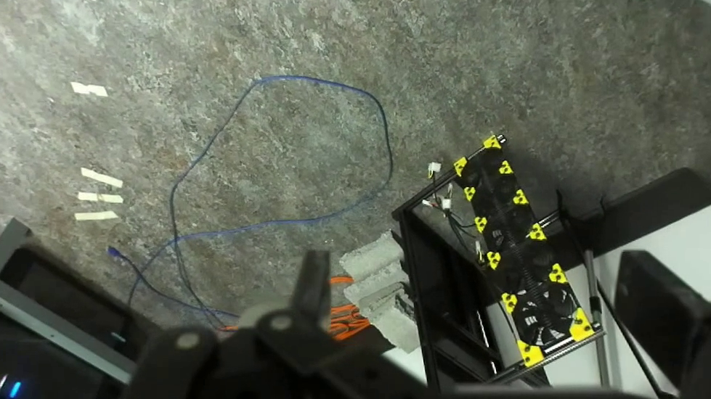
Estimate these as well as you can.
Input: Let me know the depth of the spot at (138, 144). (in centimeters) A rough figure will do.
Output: 143 cm.
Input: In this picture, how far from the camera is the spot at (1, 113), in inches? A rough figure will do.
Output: 54 in.
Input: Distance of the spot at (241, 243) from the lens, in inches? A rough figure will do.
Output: 65 in.
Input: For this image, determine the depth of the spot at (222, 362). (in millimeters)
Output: 111 mm.
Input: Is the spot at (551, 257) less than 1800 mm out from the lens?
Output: Yes.
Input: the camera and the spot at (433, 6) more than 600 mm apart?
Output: Yes.
